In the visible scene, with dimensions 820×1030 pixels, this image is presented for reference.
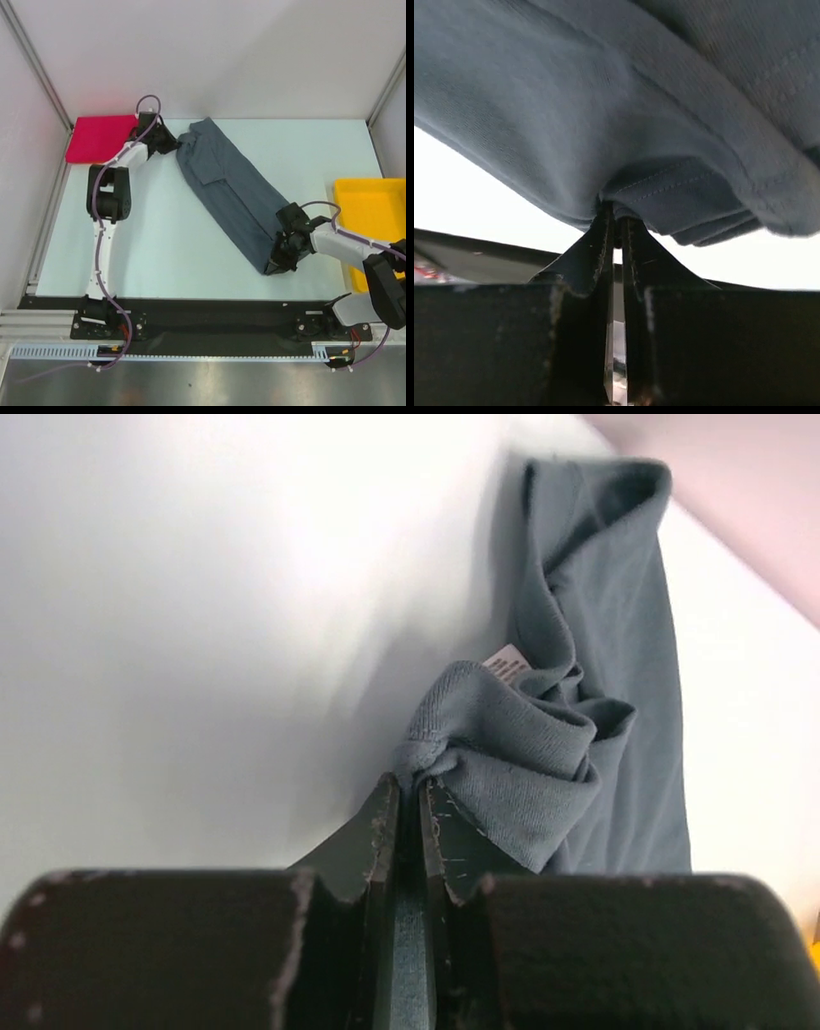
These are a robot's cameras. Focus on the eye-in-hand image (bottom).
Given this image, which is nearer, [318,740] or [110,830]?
[110,830]

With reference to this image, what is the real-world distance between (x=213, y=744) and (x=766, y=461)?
26.4cm

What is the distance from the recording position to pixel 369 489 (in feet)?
0.47

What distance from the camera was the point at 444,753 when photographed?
0.491 ft

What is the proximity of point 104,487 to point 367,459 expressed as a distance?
6.8cm

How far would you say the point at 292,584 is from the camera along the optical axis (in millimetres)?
134

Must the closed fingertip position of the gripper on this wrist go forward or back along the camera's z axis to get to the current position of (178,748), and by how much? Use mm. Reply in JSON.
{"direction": "back", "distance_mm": 28}

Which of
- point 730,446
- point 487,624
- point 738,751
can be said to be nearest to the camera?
point 487,624

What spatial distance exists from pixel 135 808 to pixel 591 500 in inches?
7.71

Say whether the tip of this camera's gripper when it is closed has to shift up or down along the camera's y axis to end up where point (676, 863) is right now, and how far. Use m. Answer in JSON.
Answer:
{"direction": "down", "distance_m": 0.059}

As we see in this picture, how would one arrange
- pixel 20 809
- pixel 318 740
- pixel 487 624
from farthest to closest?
pixel 487 624 → pixel 318 740 → pixel 20 809

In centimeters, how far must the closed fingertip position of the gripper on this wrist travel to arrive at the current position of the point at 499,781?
2.8

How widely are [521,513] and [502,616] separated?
0.04 metres

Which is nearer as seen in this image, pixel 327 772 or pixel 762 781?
pixel 327 772

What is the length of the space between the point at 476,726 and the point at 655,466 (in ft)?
0.48

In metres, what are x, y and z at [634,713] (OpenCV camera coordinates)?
(0.091, -0.003, 0.206)

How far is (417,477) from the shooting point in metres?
0.15

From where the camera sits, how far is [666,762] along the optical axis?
247mm

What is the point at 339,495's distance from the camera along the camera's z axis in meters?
0.14

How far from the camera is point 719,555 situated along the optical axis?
29.9 centimetres

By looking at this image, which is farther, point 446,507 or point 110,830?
point 446,507

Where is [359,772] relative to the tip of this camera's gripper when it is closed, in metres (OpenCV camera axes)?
(-0.015, -0.002, 0.004)

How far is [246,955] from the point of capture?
31 mm

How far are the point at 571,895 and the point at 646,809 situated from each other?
0.23m

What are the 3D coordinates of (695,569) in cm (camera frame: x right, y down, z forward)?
(15.9, -8.7, 28.5)

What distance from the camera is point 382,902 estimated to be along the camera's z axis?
71 millimetres

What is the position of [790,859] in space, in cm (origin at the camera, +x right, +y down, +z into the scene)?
(37.1, 13.7, 49.4)
